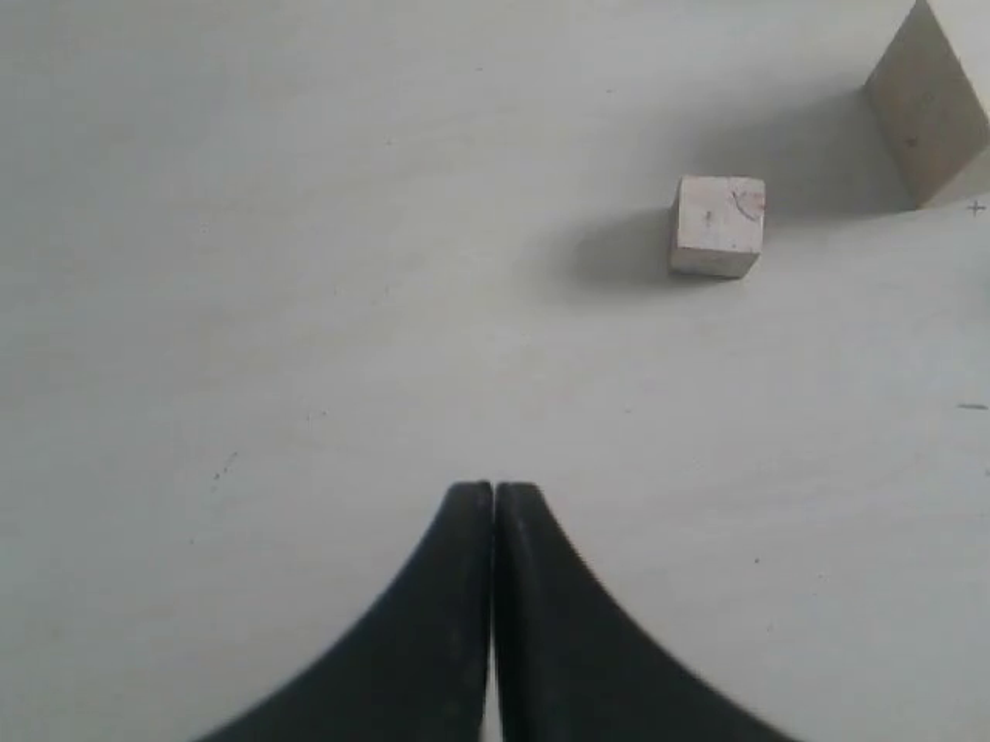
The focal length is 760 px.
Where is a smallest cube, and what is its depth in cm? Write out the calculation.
Pixel: (716, 240)
Edges: (714, 275), (721, 176)
Span in the image = √((721 − 714)² + (275 − 176)²) = 99 px
Real span ≈ 5.0 cm
Distance from the camera = focal length × real span / span in the image = 760 × 5.0 / 99 = 38.4 cm
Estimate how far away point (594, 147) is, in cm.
43.2
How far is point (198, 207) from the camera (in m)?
0.45
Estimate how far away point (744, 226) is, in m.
0.37
